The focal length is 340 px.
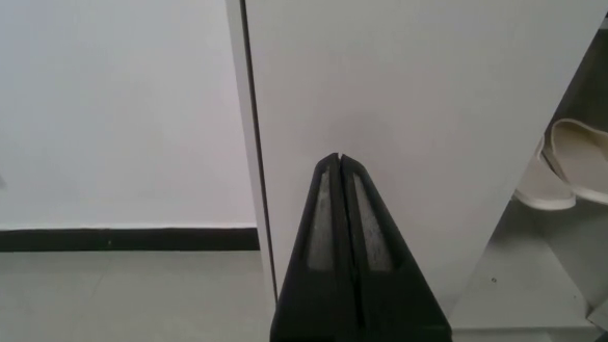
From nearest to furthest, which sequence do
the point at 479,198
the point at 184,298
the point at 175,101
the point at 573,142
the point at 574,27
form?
the point at 574,27 < the point at 479,198 < the point at 573,142 < the point at 175,101 < the point at 184,298

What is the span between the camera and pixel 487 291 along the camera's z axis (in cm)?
58.3

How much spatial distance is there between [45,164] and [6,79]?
17.5 cm

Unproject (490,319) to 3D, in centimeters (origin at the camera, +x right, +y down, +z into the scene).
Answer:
(30.7, 24.6, 55.0)

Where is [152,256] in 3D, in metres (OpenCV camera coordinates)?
(-0.361, 0.203, 0.816)

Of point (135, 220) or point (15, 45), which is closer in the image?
point (15, 45)

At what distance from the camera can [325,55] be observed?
0.822 ft

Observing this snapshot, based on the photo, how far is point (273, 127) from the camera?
28.6cm

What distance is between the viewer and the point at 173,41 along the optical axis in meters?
0.539

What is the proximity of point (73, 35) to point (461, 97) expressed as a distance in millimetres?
571

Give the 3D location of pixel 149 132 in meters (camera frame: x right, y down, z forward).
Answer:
(-0.285, -0.071, 0.639)

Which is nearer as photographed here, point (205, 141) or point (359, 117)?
point (359, 117)

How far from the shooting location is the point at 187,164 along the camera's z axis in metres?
0.682

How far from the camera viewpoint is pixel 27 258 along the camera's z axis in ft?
2.698

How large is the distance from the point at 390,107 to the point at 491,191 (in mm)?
152

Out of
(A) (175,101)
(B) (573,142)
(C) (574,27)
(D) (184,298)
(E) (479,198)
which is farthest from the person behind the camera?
(D) (184,298)

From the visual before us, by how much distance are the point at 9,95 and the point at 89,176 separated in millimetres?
186

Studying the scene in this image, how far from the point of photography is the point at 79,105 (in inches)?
23.98

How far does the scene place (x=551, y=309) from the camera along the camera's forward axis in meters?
0.558

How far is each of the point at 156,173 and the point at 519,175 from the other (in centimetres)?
62.4

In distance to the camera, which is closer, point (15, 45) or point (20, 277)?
point (15, 45)

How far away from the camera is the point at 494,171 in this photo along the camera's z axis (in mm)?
323

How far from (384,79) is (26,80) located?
0.620 meters
